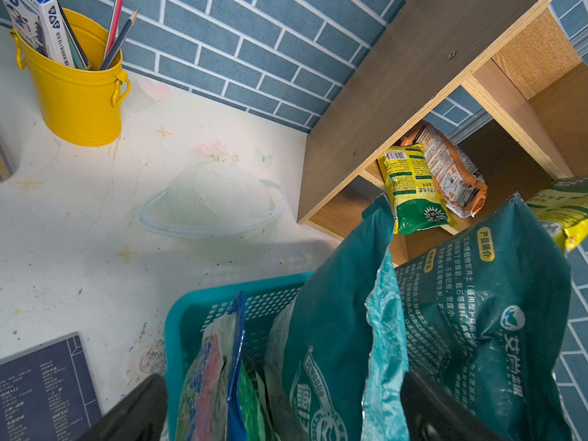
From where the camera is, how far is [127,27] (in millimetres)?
302

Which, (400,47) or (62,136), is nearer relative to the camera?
(62,136)

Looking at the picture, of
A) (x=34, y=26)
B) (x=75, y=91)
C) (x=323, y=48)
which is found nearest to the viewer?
(x=34, y=26)

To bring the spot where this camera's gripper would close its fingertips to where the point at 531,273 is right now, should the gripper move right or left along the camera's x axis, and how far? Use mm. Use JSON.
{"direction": "right", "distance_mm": 171}

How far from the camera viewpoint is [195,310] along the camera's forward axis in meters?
0.257

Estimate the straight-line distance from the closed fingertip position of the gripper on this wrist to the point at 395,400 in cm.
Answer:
7.8

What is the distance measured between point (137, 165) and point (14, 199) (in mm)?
144

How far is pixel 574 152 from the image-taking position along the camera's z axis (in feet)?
1.356

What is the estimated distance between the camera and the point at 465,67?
24.9 cm

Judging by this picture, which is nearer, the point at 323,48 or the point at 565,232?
the point at 565,232

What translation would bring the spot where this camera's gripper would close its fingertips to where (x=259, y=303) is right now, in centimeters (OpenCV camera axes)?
(-4.0, 4.2, 21.1)

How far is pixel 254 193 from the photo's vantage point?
0.482 metres

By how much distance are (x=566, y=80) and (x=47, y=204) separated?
0.821 m

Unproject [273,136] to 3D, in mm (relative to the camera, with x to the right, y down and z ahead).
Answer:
(-49, -183, 594)

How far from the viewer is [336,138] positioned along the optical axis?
0.499m

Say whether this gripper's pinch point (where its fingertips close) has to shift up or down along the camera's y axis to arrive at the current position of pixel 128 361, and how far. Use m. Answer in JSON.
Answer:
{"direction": "down", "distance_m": 0.097}

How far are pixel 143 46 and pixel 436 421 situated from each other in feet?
1.917

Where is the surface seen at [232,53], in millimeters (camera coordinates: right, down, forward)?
(-117, -292, 479)

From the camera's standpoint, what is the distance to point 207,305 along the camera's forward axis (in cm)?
26.2

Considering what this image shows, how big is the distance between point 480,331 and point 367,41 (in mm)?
519

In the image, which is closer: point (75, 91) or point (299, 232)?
point (75, 91)

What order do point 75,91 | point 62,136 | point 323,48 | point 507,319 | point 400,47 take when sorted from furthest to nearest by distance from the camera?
point 323,48, point 400,47, point 62,136, point 75,91, point 507,319

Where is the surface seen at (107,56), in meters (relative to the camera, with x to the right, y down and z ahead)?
(-0.232, -0.190, 0.311)

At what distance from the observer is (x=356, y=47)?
518 millimetres

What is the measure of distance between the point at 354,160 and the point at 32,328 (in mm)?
431

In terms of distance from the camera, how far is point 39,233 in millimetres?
283

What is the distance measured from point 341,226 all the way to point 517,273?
369 mm
